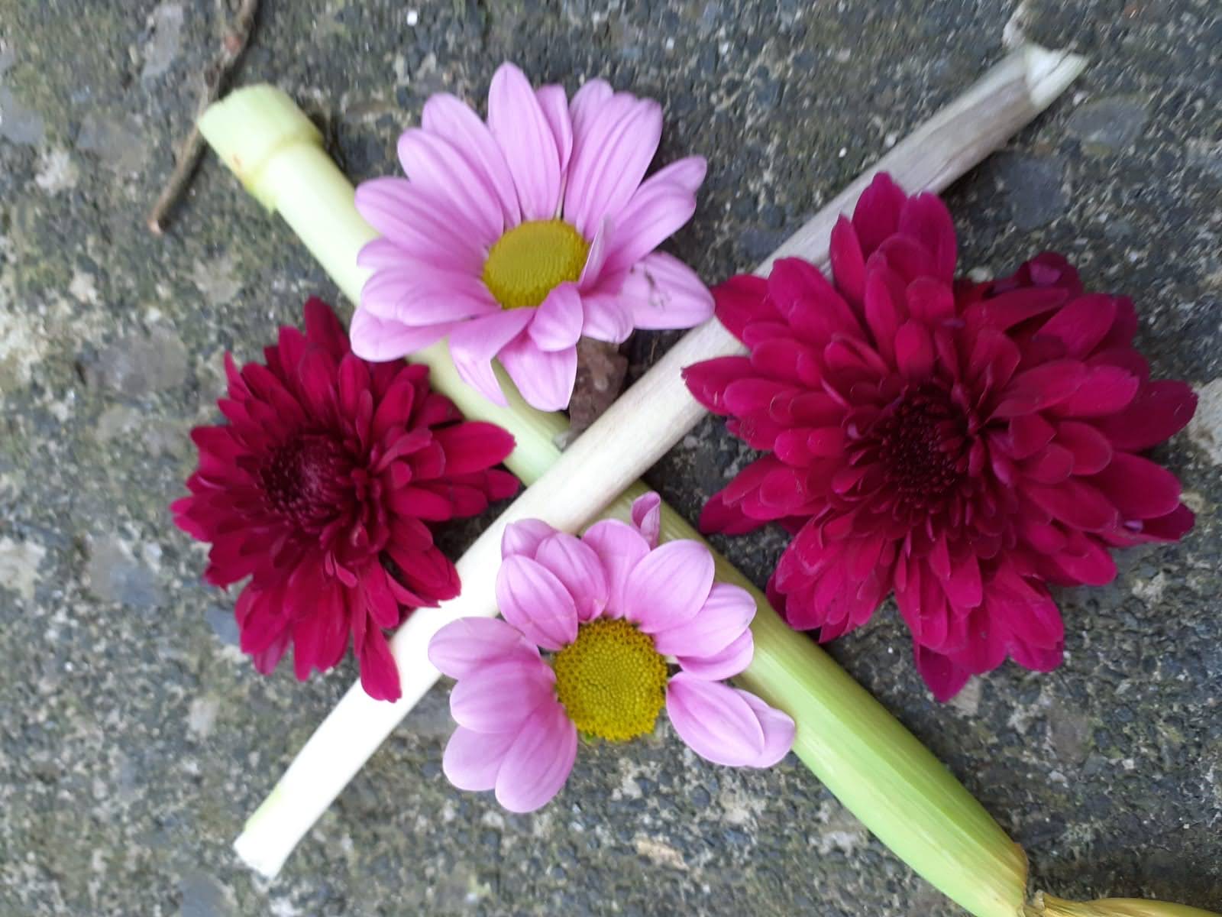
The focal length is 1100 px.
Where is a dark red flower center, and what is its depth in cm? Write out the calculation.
Position in the image: (922, 446)
Opposite edges: (920, 509), (926, 385)
Size in the image = √((926 - 920)² + (509 - 385)²) = 124 px
Actual size ≈ 1.4 cm
Depth = focal length × actual size / size in the image = 1100 × 1.4 / 124 = 12.4 cm
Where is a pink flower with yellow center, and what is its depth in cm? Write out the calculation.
Position in the image: (600, 658)
Opposite edges: (454, 690), (749, 623)
Size in the image = √((749 - 454)² + (690 - 623)²) = 303 px
Actual size ≈ 4.0 cm
Depth = focal length × actual size / size in the image = 1100 × 4.0 / 303 = 14.5 cm
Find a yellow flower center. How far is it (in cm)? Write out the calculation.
Position in the image: (611, 680)
Opposite edges: (592, 621), (631, 737)
Size in the image = √((631 - 592)² + (737 - 621)²) = 122 px
Actual size ≈ 1.6 cm
Depth = focal length × actual size / size in the image = 1100 × 1.6 / 122 = 14.4 cm
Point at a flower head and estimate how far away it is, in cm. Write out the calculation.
Position in the image: (939, 439)
Opposite edges: (726, 285), (1115, 568)
Size in the image = √((1115 - 726)² + (568 - 285)²) = 481 px
Actual size ≈ 5.4 cm
Depth = focal length × actual size / size in the image = 1100 × 5.4 / 481 = 12.3 cm
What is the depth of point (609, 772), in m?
0.167
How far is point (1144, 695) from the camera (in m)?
0.151
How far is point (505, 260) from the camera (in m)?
0.143
